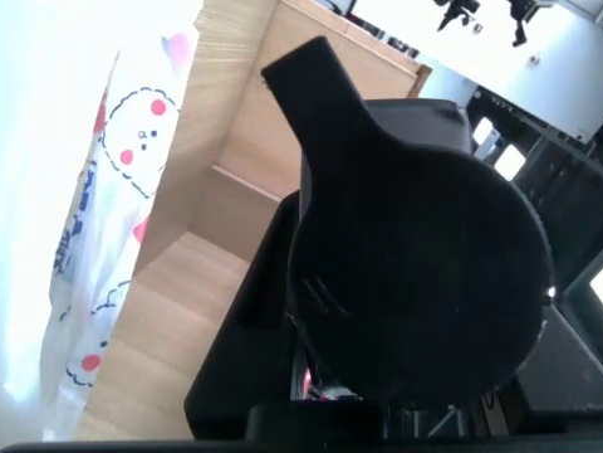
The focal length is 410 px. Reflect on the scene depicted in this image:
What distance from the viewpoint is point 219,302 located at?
2.223ft

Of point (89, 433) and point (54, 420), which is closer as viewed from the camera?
point (54, 420)

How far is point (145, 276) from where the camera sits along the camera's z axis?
63.4 centimetres

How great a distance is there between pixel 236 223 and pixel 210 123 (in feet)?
0.666

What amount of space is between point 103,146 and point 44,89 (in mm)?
128

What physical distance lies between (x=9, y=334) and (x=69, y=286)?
0.107m

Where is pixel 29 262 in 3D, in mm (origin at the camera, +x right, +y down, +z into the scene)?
(-134, 18, 214)

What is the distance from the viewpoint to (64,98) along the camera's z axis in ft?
0.613

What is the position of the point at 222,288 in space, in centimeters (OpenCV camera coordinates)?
(-13.1, 10.6, 70.9)

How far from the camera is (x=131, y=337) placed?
1.783 feet

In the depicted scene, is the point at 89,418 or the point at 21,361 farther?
the point at 89,418

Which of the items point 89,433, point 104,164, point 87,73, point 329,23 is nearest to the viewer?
point 87,73

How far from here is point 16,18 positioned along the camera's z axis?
17.8 centimetres

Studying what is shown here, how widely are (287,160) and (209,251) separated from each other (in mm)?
219

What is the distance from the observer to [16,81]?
7.20 inches

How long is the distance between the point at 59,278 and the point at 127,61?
0.592ft

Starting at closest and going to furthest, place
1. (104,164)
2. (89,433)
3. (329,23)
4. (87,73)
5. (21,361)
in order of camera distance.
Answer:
(87,73)
(21,361)
(104,164)
(89,433)
(329,23)

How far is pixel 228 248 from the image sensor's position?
0.781 meters

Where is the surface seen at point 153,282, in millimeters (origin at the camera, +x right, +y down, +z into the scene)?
(-219, 84, 634)

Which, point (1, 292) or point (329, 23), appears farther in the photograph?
point (329, 23)

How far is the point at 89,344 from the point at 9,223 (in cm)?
17.1

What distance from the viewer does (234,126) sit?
71.1cm

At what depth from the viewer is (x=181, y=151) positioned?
1.878 feet
